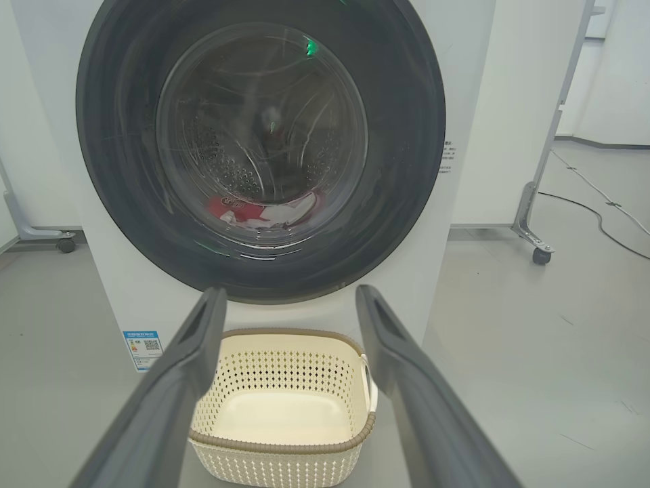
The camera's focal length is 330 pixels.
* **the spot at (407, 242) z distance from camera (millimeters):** 517
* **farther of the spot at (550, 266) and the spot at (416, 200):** spot at (550, 266)
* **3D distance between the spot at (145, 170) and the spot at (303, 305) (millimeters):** 311
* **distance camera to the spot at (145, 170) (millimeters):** 382
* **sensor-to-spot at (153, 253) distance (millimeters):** 389
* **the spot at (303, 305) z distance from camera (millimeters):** 548
